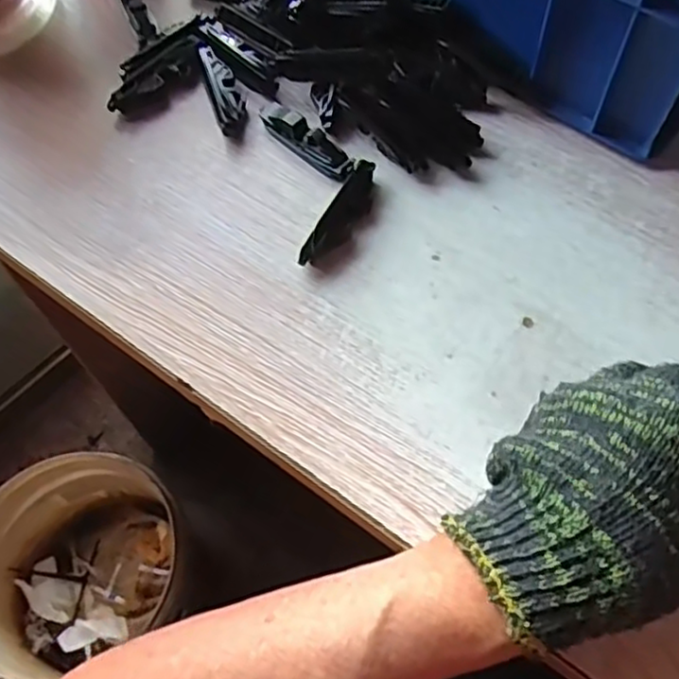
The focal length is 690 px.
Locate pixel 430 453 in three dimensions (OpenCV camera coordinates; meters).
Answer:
(0.047, 0.058, 0.352)

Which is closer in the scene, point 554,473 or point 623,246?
point 554,473

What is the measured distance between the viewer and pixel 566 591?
0.262 meters

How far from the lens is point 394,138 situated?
42.7 centimetres

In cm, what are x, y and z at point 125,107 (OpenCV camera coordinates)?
(-14.5, -15.8, 46.1)

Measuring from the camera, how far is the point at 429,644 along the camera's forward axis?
27.1 cm

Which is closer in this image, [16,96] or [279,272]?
[279,272]

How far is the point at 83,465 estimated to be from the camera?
2.943 feet

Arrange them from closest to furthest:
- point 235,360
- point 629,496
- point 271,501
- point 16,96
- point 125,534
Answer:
point 629,496 → point 235,360 → point 16,96 → point 125,534 → point 271,501

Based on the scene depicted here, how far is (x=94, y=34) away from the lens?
500 mm

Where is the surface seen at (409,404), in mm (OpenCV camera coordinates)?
(37, 34, 364)

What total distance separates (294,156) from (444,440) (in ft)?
0.684

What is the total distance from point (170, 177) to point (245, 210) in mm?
59

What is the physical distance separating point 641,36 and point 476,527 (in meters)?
0.276

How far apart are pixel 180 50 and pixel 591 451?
14.83 inches

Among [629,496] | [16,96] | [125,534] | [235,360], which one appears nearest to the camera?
[629,496]

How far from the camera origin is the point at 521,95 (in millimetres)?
450

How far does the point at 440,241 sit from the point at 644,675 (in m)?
0.242

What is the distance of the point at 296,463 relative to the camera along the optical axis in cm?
35.3

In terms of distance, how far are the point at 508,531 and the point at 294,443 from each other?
4.77 inches

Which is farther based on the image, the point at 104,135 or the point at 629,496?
the point at 104,135

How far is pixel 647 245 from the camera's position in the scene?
0.402 meters

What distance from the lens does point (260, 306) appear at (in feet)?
1.296
